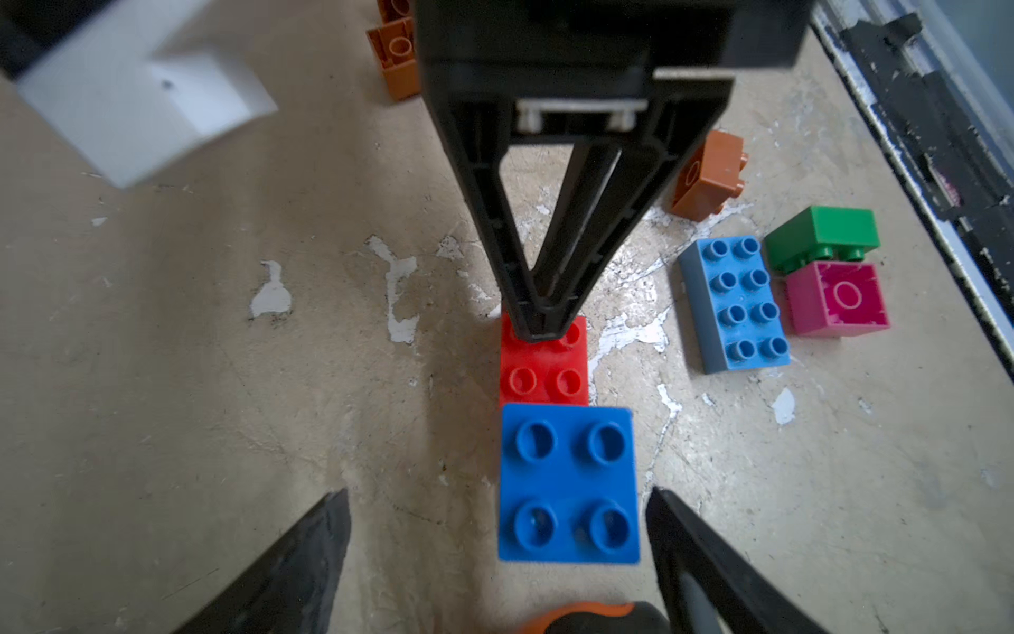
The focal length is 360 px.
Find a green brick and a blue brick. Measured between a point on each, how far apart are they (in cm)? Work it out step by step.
Green brick: at (825, 232), depth ≈ 17.4 cm
Blue brick: at (568, 478), depth ≈ 8.3 cm
Difference in the image plane ≈ 16.0 cm
Depth difference = 17.4 − 8.3 = 9.1 cm
Total distance = √(difference in the image plane² + depth difference²) = √(16.0² + 9.1²) = 18.4 cm
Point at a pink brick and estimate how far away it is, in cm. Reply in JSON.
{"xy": [836, 300], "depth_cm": 17.5}
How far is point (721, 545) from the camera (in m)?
0.072
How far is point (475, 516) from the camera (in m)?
0.165
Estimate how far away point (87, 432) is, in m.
0.171
